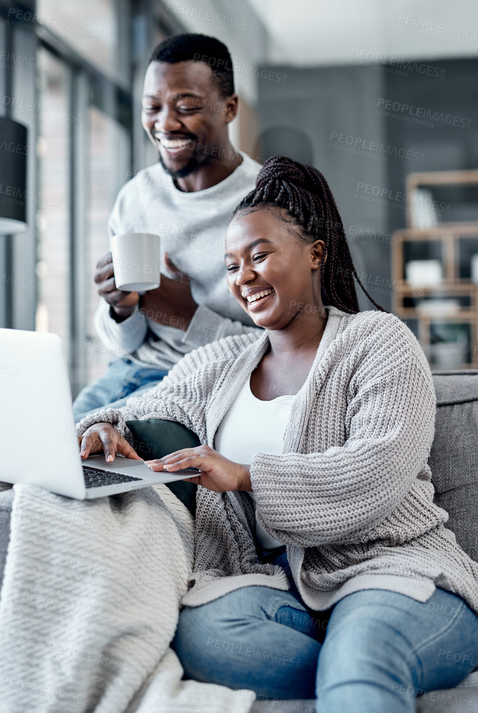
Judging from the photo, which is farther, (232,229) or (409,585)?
(232,229)

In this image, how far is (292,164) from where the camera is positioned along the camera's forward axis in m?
1.38

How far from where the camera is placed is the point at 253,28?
430 cm

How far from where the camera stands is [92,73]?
351 centimetres

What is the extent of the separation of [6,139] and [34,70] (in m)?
0.93

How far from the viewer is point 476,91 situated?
431 centimetres

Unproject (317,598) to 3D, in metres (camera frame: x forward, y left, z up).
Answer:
(1.07, -0.13, -0.39)

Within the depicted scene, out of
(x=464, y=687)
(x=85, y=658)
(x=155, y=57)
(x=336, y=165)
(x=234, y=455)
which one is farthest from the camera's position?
(x=336, y=165)

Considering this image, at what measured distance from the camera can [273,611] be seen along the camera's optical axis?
103 centimetres

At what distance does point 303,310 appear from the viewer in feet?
4.28

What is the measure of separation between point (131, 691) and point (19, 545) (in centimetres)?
24

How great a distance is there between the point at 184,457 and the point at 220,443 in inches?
10.1

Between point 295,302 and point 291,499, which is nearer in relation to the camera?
point 291,499

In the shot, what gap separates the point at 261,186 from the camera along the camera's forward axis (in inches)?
54.3

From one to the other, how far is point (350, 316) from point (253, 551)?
1.60 ft

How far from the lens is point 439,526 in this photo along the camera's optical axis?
1.14 metres

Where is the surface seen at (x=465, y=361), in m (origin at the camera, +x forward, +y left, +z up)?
(4.25, -1.46, -0.03)

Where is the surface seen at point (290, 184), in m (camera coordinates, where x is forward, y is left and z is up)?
(1.35, -0.11, 0.35)

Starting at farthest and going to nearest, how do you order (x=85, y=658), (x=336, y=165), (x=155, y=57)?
1. (x=336, y=165)
2. (x=155, y=57)
3. (x=85, y=658)

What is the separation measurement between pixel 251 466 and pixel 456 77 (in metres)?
4.09

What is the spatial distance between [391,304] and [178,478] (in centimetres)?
357

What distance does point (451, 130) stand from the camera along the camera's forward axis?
4359mm

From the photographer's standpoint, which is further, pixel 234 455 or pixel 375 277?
pixel 375 277
